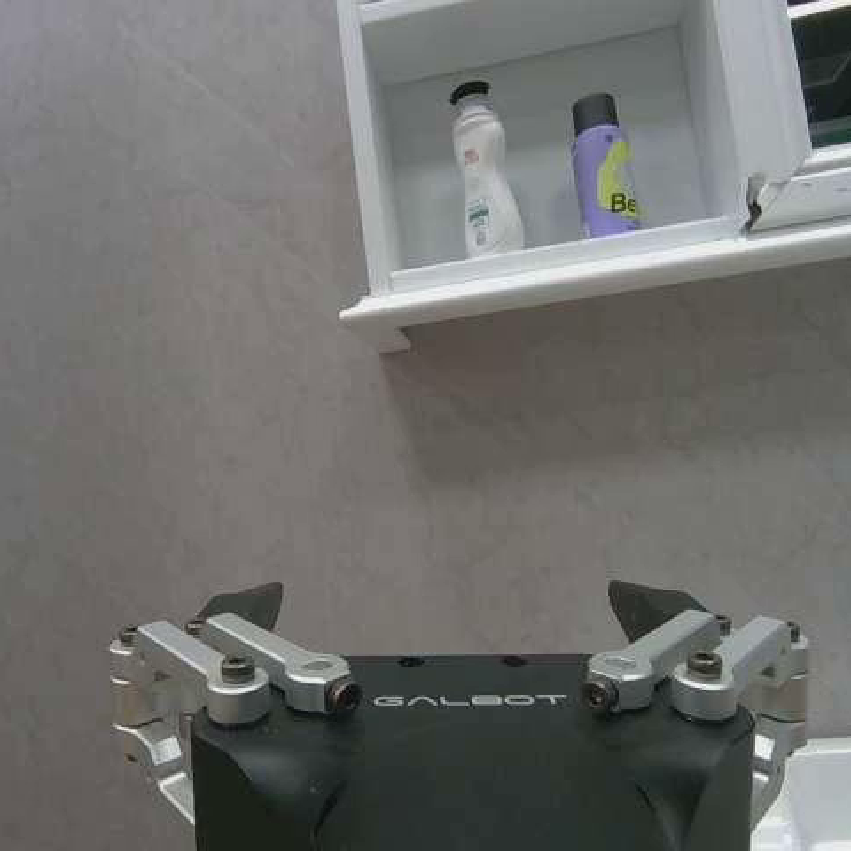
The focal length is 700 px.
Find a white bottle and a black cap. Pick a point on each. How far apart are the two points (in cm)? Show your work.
White bottle: pixel (491, 222), depth ~ 53.0 cm
Black cap: pixel (594, 110), depth ~ 52.5 cm
Offset in the image plane ~ 11.5 cm
Depth offset = 53.0 - 52.5 = 0.5 cm
Straight-line distance = sqrt(offset in the image plane**2 + depth offset**2) = sqrt(11.5**2 + 0.5**2) = 11.5 cm
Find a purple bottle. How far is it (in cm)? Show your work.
Pixel: (603, 158)
Edge pixels: (591, 96), (613, 233)
Apparent span = sqrt((613 - 591)**2 + (233 - 96)**2) = 139 px
Real span ~ 10.8 cm
Depth = focal length * real span / apparent span = 700 * 10.8 / 139 = 54.4 cm
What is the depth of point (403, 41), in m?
0.56
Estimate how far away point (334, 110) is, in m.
0.64
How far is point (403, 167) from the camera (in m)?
0.62
